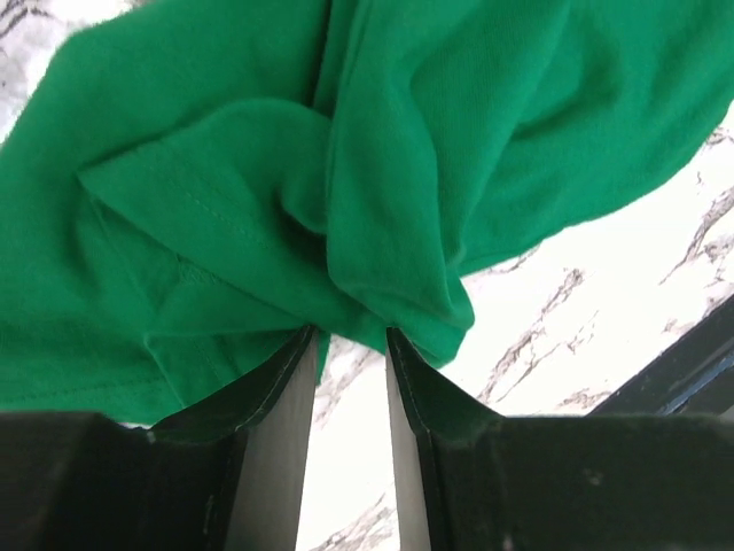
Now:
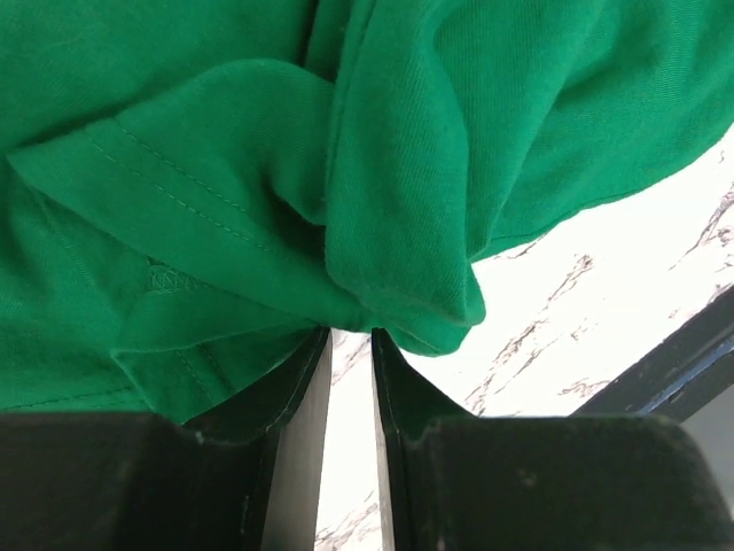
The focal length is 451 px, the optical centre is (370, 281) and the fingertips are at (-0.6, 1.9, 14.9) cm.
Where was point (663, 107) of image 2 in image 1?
[624, 136]
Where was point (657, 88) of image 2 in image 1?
[618, 121]
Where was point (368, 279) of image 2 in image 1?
[363, 279]
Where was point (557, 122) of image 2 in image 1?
[532, 150]
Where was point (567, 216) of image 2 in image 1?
[551, 233]
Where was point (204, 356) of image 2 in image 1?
[221, 350]
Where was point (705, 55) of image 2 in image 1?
[660, 92]
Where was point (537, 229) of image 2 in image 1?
[524, 244]
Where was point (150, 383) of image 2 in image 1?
[174, 370]
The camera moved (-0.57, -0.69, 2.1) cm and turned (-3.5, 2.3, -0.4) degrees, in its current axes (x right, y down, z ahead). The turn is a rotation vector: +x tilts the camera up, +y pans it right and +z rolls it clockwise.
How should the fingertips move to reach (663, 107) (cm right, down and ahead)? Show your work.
Match in image 1: (624, 136)
Lens distortion: small
With the camera's turn undone = (624, 136) rotated by (3.5, -2.3, 0.4) degrees = (607, 110)
Parallax in x = 607 - 663 = -56 px
Pixels from centre = 607 - 370 = 237 px
Depth = (focal length × move right - pixels from centre × move ahead) / parallax = (451 × (-0.57) - 237 × 2.1) / (-56) = (-257.07 - 497.7) / (-56) = -754.77 / (-56) = 13.5 cm
Right of the camera ≈ 8.9 cm
Down from the camera ≈ -5.3 cm
From the fingertips = (right, down, depth) - fingertips = (8.9, -5.3, 13.5) - (-0.6, 1.9, 14.9) = (9.5, -7.2, -1.4) cm
If I closed now, would that point be between the fingertips? no
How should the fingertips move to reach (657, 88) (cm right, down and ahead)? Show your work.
Match in image 1: (618, 121)
Lens distortion: small
With the camera's turn undone = (618, 121) rotated by (3.5, -2.3, 0.4) degrees = (602, 95)
Parallax in x = 602 - 657 = -55 px
Pixels from centre = 602 - 370 = 232 px
Depth = (focal length × move right - pixels from centre × move ahead) / parallax = (451 × (-0.57) - 232 × 2.1) / (-55) = (-257.07 - 487.2) / (-55) = -744.27 / (-55) = 13.5 cm
Right of the camera = (x - centre x) × depth / focal length = (657 - 370) × 13.5 / 451 = 8.6 cm
Down from the camera = (y - centre y) × depth / focal length = (88 - 281) × 13.5 / 451 = -5.8 cm
From the fingertips = (right, down, depth) - fingertips = (8.6, -5.8, 13.5) - (-0.6, 1.9, 14.9) = (9.2, -7.7, -1.4) cm
If I closed now, would that point be between the fingertips? no
